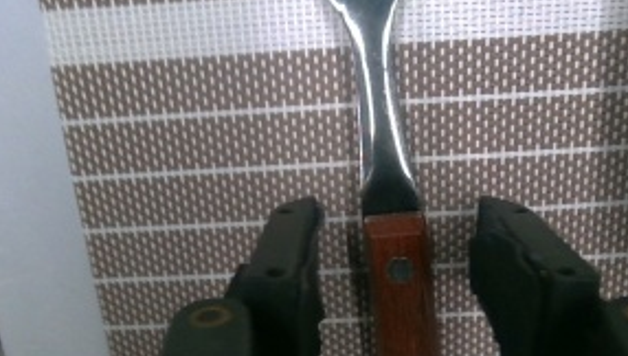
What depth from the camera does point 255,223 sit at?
0.114 meters

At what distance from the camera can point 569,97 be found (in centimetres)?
10.1

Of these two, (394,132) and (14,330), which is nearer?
(394,132)

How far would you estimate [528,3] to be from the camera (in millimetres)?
98

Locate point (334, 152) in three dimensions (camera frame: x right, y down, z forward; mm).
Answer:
(5, -6, 109)

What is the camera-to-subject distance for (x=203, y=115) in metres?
0.110

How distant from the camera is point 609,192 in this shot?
10.4 centimetres

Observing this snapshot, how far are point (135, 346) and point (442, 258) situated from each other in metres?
0.082

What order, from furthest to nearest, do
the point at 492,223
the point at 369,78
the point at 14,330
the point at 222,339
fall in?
1. the point at 14,330
2. the point at 369,78
3. the point at 492,223
4. the point at 222,339

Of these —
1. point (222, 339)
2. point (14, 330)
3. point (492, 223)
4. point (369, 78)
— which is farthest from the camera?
point (14, 330)

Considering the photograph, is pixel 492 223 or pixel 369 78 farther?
pixel 369 78

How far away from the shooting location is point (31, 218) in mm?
120

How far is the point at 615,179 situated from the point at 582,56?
0.095 feet

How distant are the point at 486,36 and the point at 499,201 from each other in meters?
0.035

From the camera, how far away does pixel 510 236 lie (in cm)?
7.6

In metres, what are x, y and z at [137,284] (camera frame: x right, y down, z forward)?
(-0.044, 0.027, 0.121)

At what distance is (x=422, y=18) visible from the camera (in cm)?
10.1

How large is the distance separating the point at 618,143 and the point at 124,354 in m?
0.132

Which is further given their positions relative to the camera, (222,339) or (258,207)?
(258,207)

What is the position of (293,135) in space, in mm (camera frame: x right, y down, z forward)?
(-4, -9, 109)

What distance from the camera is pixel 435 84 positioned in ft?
0.339

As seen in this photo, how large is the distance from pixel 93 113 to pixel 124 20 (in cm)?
2.2

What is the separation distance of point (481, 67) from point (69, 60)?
0.090 m
